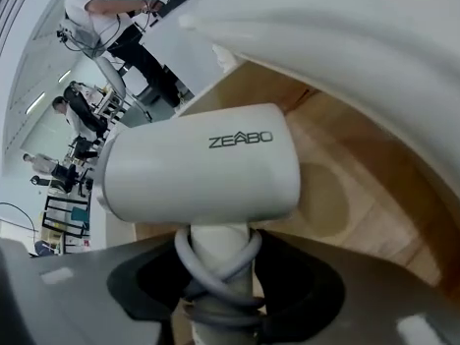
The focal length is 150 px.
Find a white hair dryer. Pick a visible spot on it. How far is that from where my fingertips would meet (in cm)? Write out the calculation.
Where the fingertips would meet: pixel (215, 226), depth ≈ 10.7 cm
White hair dryer: pixel (200, 163), depth ≈ 7.2 cm
Ahead = object depth - fingertip depth = 7.2 - 10.7 = -3.5 cm
Right of the fingertips ≈ -0.5 cm
Down from the fingertips ≈ -5.0 cm
Total distance = sqrt(ahead^2 + right^2 + down^2) = sqrt((-3.5)^2 + (-0.5)^2 + (-5.0)^2) = 6.1 cm
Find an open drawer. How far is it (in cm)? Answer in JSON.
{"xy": [353, 192], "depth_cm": 10.7}
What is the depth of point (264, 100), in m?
0.172
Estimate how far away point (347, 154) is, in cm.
12.0
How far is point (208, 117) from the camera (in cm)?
8.3
